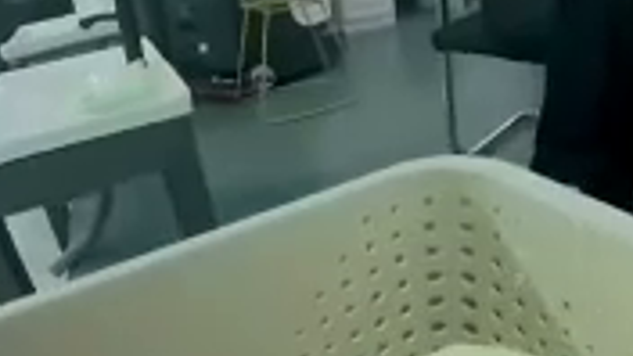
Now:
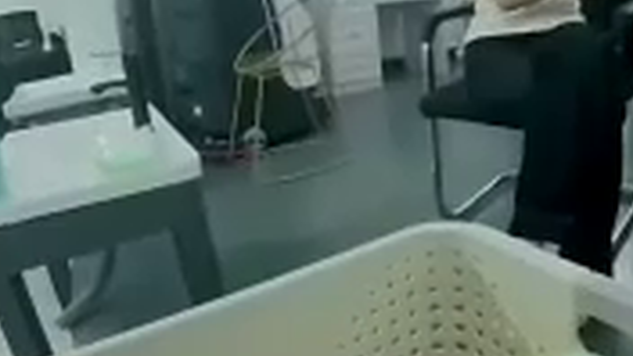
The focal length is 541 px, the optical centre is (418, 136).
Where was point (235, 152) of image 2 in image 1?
[242, 91]
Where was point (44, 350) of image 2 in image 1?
[25, 290]
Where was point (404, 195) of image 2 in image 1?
[416, 135]
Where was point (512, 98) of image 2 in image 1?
[533, 31]
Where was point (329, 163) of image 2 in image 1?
[337, 102]
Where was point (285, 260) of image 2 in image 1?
[275, 198]
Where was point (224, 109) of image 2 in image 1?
[230, 47]
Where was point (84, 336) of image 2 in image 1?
[71, 278]
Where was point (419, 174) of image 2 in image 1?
[431, 112]
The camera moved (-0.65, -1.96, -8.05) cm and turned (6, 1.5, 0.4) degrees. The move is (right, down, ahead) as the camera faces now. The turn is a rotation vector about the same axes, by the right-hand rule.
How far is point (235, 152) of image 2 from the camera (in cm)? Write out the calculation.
Same point in image 1: (242, 91)
Lens distortion: small
With the camera's turn undone = (242, 91) rotated by (-6, -1.5, -0.4) degrees = (227, 149)
Parallax in x = 227 - 235 = -8 px, too small to triangulate
Estimated depth ≈ 246.5 cm
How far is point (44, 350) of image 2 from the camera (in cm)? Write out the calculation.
Same point in image 1: (25, 290)
Lens distortion: too large to triangulate
Estimated depth ≈ 81.3 cm
